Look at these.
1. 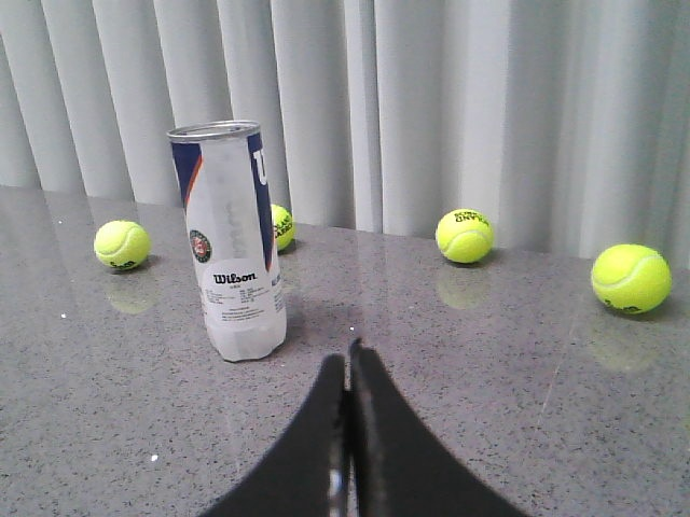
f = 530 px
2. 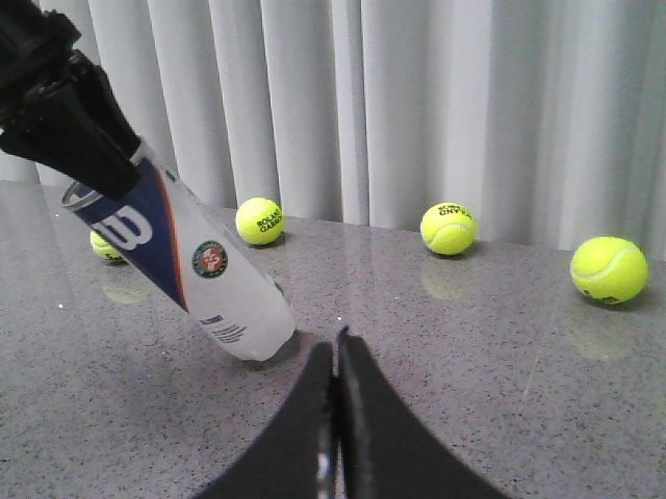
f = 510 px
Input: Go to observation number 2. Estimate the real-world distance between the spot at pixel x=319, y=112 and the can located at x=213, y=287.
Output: That's roughly 0.444 meters.
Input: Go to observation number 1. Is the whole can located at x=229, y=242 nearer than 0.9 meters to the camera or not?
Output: Yes.
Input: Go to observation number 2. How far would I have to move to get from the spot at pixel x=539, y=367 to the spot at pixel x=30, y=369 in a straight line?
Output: approx 0.458 meters
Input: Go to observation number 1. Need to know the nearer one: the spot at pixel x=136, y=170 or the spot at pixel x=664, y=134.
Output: Closer: the spot at pixel x=664, y=134
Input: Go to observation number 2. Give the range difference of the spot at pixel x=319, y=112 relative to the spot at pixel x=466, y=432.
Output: It's 0.404 meters farther away.
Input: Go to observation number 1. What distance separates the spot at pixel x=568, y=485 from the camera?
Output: Approximately 0.334 meters.
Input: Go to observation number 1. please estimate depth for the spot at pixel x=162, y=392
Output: The depth is 0.454 meters.
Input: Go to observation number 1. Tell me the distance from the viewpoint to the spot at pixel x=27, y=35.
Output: 0.993 meters from the camera.
